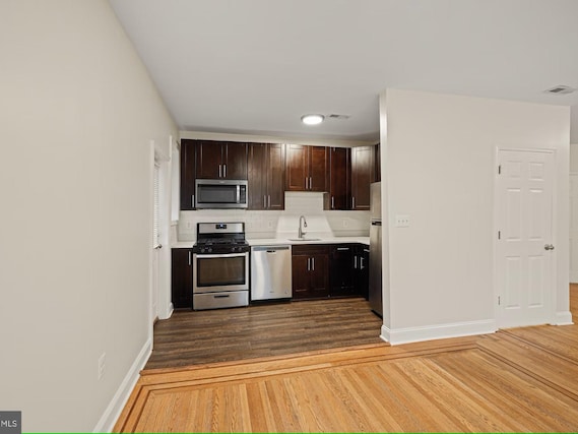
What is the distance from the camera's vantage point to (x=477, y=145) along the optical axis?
123 inches

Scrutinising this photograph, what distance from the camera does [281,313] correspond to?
368 cm

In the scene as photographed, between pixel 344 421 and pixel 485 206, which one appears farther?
pixel 485 206

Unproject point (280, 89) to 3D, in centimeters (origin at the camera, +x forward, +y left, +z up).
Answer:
(282, 9, 131)

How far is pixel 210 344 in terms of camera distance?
277 cm

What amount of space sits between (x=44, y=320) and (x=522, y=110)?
180 inches

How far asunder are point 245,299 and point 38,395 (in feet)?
9.61

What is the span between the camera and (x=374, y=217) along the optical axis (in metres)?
3.55

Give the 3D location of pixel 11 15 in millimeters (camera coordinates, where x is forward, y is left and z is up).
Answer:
(909, 969, 701)

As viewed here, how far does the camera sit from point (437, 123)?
118 inches

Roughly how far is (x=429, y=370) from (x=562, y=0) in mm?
2706

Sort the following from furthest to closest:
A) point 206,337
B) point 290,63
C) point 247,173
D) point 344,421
point 247,173 > point 206,337 > point 290,63 > point 344,421

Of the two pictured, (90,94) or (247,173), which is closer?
(90,94)

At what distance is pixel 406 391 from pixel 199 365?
1.68 m

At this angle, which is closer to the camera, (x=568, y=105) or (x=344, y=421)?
(x=344, y=421)

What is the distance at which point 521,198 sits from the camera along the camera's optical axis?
129 inches

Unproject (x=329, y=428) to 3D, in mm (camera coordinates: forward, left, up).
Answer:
(1699, -244, -1300)

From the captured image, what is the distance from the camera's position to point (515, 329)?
10.6ft

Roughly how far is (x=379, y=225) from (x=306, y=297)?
1.63m

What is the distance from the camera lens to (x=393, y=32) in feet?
6.36

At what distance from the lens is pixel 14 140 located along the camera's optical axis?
93 cm

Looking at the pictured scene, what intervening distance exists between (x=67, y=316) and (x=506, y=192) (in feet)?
13.4

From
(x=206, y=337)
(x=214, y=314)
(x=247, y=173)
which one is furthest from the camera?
(x=247, y=173)
